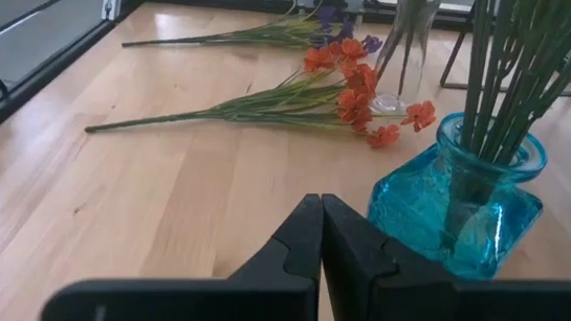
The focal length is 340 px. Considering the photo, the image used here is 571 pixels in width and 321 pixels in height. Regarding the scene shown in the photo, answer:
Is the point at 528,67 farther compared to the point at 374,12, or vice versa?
the point at 374,12

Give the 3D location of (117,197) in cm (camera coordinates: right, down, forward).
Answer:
(-13.2, 2.9, 27.1)

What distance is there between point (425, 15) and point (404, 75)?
7.1cm

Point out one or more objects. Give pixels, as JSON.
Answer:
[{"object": "blue glass vase", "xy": [457, 210]}]

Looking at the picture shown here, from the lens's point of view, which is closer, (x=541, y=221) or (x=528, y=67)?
(x=528, y=67)

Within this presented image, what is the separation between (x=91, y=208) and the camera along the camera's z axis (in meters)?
0.260

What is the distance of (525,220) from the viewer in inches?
6.37

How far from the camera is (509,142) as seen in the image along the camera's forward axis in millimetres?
144

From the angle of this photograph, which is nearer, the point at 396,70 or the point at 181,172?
the point at 181,172

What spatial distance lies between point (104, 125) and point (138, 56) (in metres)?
0.161

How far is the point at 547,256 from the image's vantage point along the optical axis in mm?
258

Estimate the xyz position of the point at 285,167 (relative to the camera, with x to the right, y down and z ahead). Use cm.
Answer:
(0.0, 0.7, 31.2)

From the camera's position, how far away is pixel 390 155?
1.110 feet

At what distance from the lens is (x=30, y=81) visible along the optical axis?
37.8 cm

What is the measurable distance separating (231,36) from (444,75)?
31.5cm

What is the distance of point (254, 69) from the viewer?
45.1 cm

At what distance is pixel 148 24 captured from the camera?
0.542 meters

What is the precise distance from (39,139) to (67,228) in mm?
121
